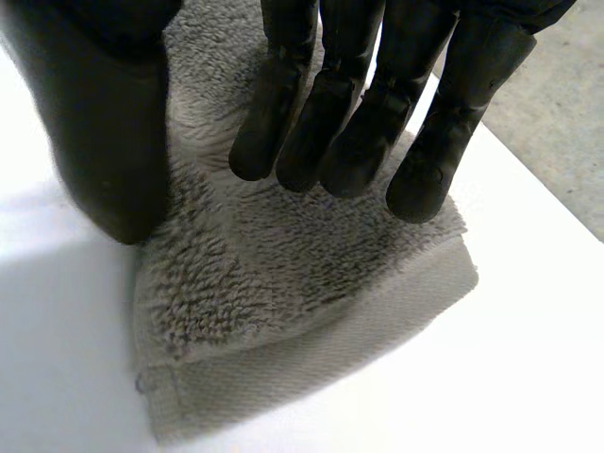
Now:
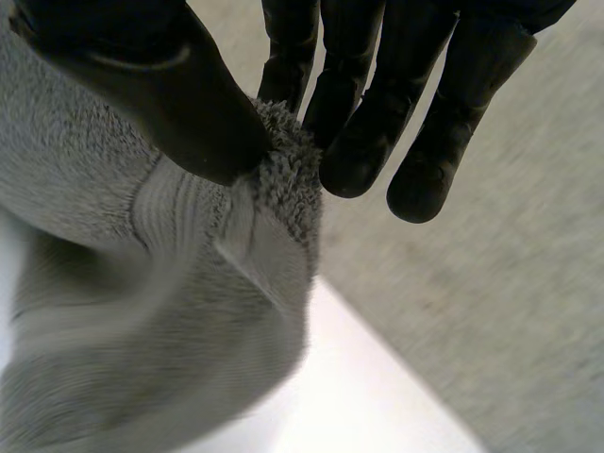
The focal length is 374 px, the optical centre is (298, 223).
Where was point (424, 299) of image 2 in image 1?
out of view
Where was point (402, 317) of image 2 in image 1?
[598, 172]
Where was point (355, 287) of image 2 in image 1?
[532, 135]
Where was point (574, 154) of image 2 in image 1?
out of view
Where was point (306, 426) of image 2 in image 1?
[516, 241]
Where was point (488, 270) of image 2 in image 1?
out of view
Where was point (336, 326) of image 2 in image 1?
[513, 171]
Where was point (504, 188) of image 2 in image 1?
out of view
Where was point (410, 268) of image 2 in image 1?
out of view
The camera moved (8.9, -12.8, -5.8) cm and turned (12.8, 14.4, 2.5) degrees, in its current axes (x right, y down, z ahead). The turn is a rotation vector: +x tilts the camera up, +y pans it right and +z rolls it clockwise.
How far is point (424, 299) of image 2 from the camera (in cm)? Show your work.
Match in image 1: out of view, so can't triangulate
Depth ≈ 64.1 cm
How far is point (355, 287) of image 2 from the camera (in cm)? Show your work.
Match in image 1: (532, 135)
Lens distortion: small
With the camera's turn undone = (532, 135) rotated by (-12.8, -14.4, -2.5) degrees = (411, 218)
Shift in y = 218 − 287 = -69 px
Pixels from centre = 218 − 223 = -5 px
Depth = (focal length × move down − pixels from centre × move ahead) / shift = (374 × (-12.8) − (-5) × (-5.8)) / (-69) = (-4787.2 − 29) / (-69) = -4816.2 / (-69) = 69.8 cm
